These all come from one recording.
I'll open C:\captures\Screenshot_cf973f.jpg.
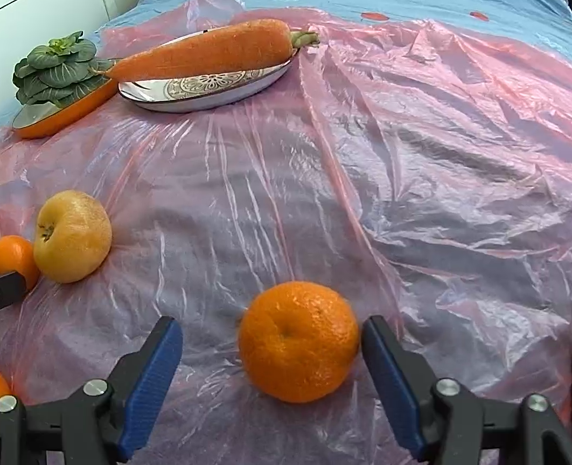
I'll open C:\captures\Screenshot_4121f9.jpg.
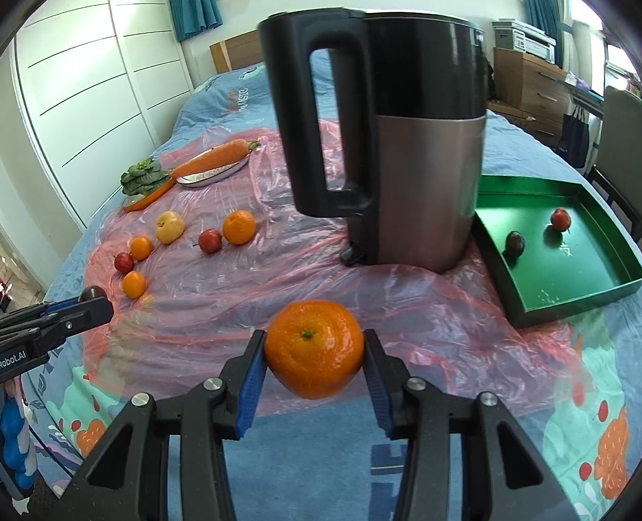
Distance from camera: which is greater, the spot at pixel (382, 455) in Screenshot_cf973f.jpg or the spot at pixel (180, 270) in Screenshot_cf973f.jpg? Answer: Between the spot at pixel (382, 455) in Screenshot_cf973f.jpg and the spot at pixel (180, 270) in Screenshot_cf973f.jpg, the greater distance from the camera belongs to the spot at pixel (180, 270) in Screenshot_cf973f.jpg.
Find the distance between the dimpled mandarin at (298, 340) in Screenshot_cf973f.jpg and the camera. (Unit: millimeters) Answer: The dimpled mandarin at (298, 340) in Screenshot_cf973f.jpg lies at roughly 104 millimetres from the camera.
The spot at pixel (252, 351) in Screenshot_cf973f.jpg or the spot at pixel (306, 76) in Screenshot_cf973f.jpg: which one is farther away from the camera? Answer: Of the spot at pixel (252, 351) in Screenshot_cf973f.jpg and the spot at pixel (306, 76) in Screenshot_cf973f.jpg, the one with the larger depth is the spot at pixel (306, 76) in Screenshot_cf973f.jpg.
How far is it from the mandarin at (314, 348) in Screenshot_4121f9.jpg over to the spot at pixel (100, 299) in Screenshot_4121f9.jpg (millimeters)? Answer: The distance of the mandarin at (314, 348) in Screenshot_4121f9.jpg from the spot at pixel (100, 299) in Screenshot_4121f9.jpg is about 146 millimetres.
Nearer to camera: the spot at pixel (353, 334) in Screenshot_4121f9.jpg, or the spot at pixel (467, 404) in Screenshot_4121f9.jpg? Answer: Of the spot at pixel (353, 334) in Screenshot_4121f9.jpg and the spot at pixel (467, 404) in Screenshot_4121f9.jpg, the camera is closer to the spot at pixel (467, 404) in Screenshot_4121f9.jpg.
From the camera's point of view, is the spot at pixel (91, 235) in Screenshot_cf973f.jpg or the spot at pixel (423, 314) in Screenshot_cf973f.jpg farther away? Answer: Of the spot at pixel (423, 314) in Screenshot_cf973f.jpg and the spot at pixel (91, 235) in Screenshot_cf973f.jpg, the one farther from the camera is the spot at pixel (91, 235) in Screenshot_cf973f.jpg.
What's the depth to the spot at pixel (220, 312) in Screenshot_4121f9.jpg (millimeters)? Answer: The estimated depth of the spot at pixel (220, 312) in Screenshot_4121f9.jpg from the camera is 237 millimetres.
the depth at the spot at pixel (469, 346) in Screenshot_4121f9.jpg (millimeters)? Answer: The spot at pixel (469, 346) in Screenshot_4121f9.jpg lies at roughly 169 millimetres from the camera.
